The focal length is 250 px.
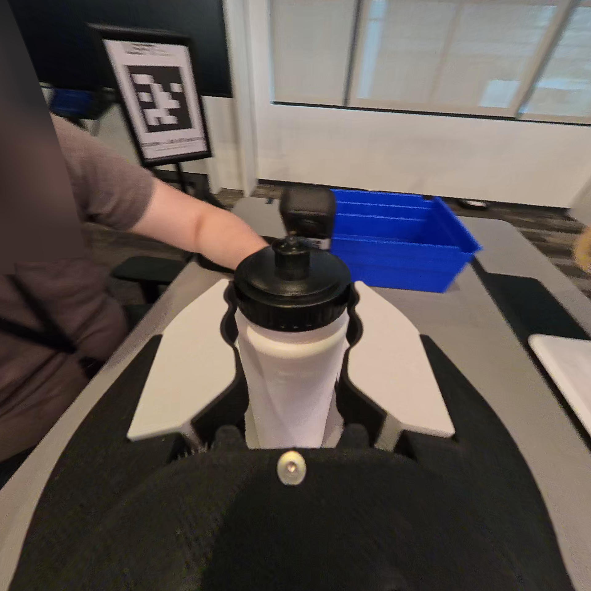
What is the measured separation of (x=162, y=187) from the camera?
406 mm

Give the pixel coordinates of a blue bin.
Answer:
(400, 243)

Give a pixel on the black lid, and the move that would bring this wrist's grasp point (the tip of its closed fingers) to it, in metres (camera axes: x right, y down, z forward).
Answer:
[289, 297], offset (-0.001, 0.007, -0.030)

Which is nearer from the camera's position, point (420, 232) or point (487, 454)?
point (487, 454)

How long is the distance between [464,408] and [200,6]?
156.8 centimetres

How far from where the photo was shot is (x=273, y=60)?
2.220m

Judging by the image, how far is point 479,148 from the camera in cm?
239.9

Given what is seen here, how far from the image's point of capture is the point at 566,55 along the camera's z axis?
6.487 ft

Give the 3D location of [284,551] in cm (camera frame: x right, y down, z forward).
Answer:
(-0.2, 4.1, 4.0)

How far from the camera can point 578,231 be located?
7.746 ft

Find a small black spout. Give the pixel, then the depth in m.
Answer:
(291, 259), 0.121 m

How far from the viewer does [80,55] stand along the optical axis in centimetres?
113.0

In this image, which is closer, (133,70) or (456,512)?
(456,512)

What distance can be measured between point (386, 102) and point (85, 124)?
2.402 metres

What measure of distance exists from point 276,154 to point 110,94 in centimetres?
166.7

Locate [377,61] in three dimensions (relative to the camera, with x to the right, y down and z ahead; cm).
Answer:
(70.7, -202.3, 214.5)

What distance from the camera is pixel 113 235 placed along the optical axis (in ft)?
6.538

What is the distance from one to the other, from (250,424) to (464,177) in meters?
3.216

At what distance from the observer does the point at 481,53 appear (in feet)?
6.680

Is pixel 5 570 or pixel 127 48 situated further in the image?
pixel 127 48
